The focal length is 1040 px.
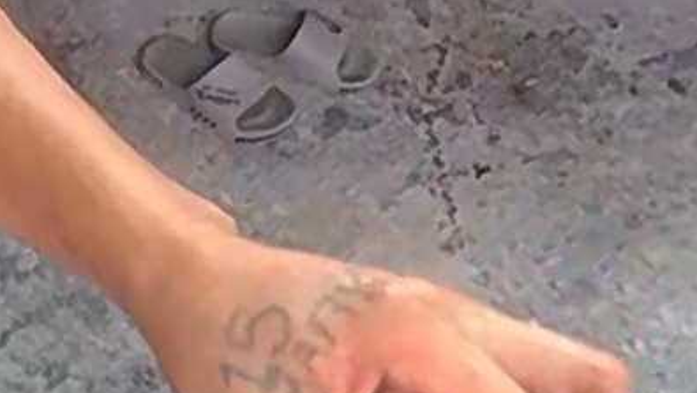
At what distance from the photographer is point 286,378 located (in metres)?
0.287

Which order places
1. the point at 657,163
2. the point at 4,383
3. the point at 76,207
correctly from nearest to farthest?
1. the point at 76,207
2. the point at 4,383
3. the point at 657,163

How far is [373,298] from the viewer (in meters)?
0.284

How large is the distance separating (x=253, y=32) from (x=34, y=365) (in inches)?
22.83

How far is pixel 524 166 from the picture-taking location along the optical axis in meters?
1.441

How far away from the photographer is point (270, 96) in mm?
1475

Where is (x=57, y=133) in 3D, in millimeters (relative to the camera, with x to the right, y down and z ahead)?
(-98, -21, 344)

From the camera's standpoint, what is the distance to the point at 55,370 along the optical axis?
1.235 meters

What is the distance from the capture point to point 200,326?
29.9 centimetres

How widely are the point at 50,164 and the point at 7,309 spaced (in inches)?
39.93

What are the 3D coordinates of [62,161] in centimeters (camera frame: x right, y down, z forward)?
(-9.4, -1.2, 33.7)

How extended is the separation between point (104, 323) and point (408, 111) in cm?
52.2

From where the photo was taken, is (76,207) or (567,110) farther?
(567,110)

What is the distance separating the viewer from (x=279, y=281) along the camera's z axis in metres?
0.300

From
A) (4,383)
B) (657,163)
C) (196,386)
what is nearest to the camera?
(196,386)

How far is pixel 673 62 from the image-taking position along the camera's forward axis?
1567mm

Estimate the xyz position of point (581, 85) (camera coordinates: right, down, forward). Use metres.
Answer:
(0.340, -0.163, 1.541)

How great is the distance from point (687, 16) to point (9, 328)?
1.075 metres

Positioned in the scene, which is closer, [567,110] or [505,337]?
[505,337]

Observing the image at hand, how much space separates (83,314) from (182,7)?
1.975 ft

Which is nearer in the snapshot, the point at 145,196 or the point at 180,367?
the point at 180,367

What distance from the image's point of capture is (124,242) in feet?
1.058

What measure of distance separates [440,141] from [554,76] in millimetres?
216
